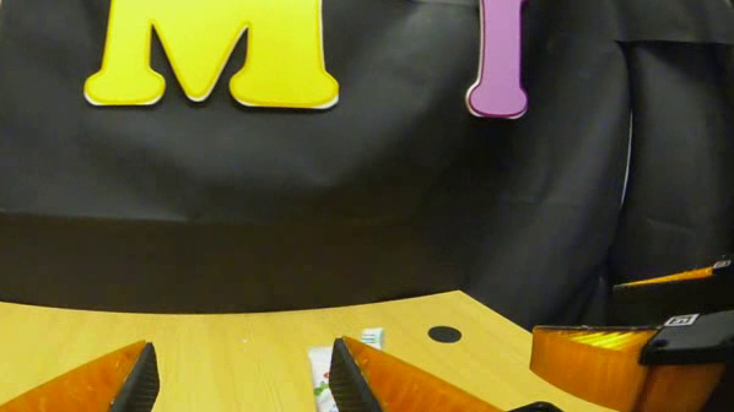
<question>Camera distance of the point at 16,243? No need to be exact.</question>
<answer>About 42cm.</answer>
<question>how far past the point at 206,400 is the point at 436,343, depth-wise
No need to be exact.</question>
<answer>Roughly 21cm.</answer>
<question>closer to camera: the point at 278,386 or the point at 554,59?</question>
<answer>The point at 278,386 is nearer the lens.</answer>
